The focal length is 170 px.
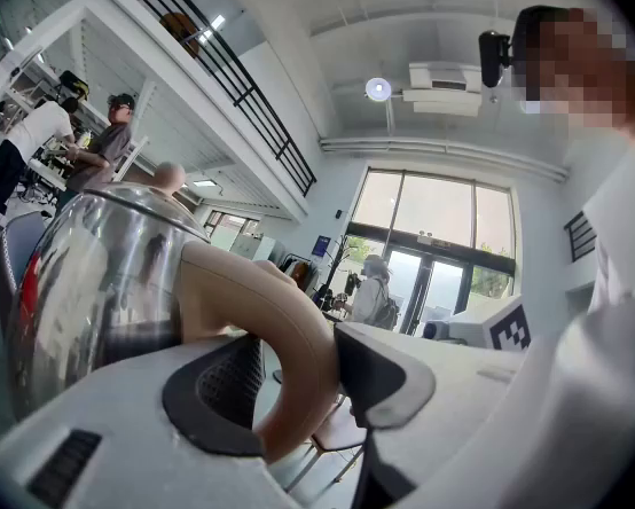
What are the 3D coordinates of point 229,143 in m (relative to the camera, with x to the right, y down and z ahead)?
(-1.261, -1.621, 2.050)

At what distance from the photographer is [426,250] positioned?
3.206m

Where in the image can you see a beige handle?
[276, 320]

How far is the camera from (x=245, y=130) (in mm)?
2109

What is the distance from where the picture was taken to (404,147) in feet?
11.424

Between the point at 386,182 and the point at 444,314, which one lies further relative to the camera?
the point at 386,182

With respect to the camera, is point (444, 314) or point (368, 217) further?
point (368, 217)

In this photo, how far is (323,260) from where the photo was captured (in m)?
3.601

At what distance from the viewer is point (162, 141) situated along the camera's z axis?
2.672 m

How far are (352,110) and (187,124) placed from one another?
13.065 ft

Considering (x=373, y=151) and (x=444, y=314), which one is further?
(x=373, y=151)

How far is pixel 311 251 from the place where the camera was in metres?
3.770

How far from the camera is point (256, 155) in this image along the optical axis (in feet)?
8.199

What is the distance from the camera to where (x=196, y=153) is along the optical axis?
292.2 cm

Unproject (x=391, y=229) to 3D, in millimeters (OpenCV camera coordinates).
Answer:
(1584, -512, 3568)

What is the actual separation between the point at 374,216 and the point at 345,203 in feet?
2.352

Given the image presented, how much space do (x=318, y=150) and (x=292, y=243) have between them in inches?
105.72

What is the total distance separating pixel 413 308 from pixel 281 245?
301.2cm
